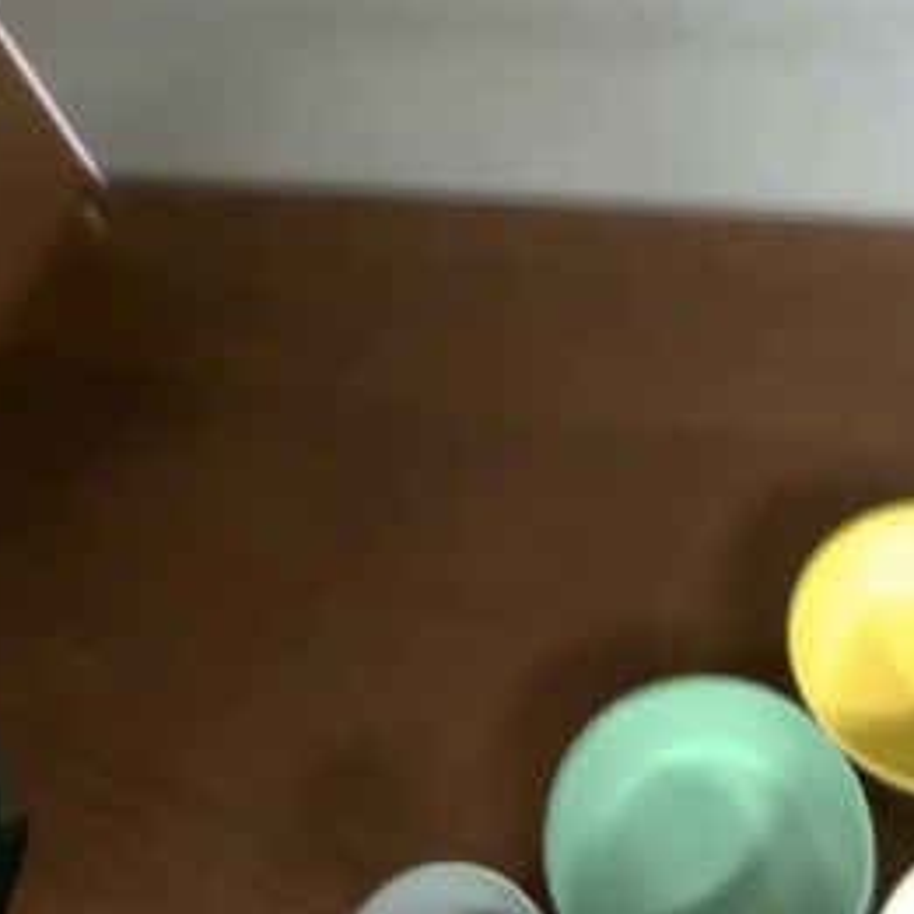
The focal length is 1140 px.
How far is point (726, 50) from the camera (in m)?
0.566
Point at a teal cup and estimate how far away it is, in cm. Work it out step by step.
Pixel: (705, 810)
Endpoints: (544, 838), (870, 838)
Size in pixels = 870 - 544 = 326 px
Real size: about 12.0 cm
Depth = focal length * real size / size in pixels = 1140 * 12.0 / 326 = 42.0 cm
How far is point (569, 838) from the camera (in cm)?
43.5
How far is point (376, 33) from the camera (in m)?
0.610
